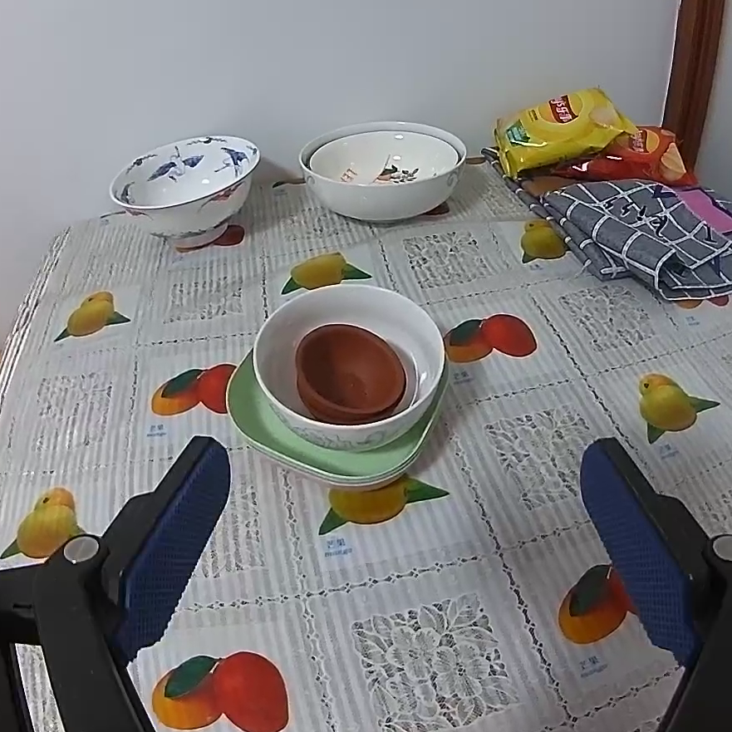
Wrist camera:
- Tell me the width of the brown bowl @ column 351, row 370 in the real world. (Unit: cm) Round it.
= 7
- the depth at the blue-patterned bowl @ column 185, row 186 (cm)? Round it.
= 60
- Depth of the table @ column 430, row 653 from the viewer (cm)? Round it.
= 24
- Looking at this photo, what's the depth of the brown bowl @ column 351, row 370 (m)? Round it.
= 0.34
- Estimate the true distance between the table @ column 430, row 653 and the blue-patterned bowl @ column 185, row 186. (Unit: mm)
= 578
